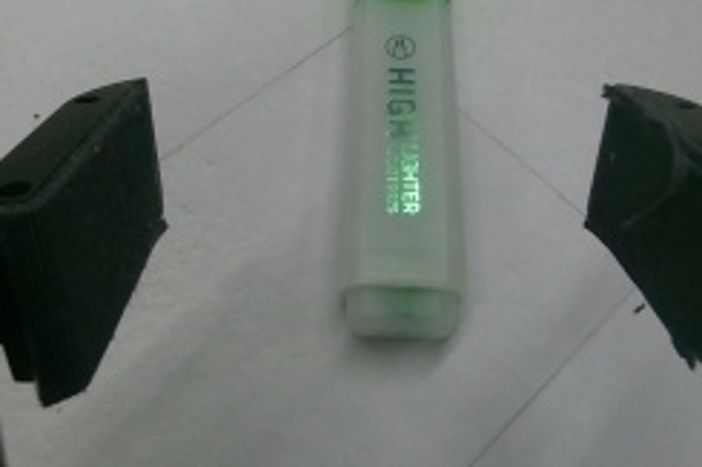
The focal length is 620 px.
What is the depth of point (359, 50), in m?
0.148
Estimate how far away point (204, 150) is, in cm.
14.9
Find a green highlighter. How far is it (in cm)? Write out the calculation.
Pixel: (402, 138)
Opposite edges: (348, 114), (457, 114)
Size in the image = 457 - 348 = 109 px
True size ≈ 2.4 cm
Distance from the camera = focal length * true size / size in the image = 620 * 2.4 / 109 = 13.7 cm
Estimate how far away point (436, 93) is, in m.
0.139
